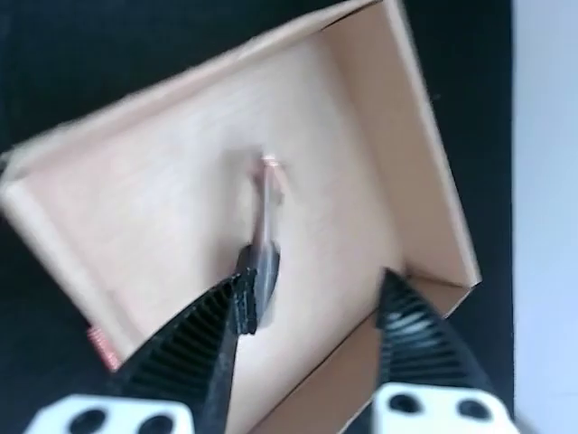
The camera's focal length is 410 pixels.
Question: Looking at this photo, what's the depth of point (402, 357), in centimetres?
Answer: 8.9

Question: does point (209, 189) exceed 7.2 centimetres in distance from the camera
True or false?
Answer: True.

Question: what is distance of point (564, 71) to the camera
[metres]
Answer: 0.250

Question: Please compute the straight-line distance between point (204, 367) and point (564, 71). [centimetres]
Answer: 27.4

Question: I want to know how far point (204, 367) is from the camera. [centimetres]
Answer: 9.0

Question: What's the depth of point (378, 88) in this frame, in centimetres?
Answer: 19.1

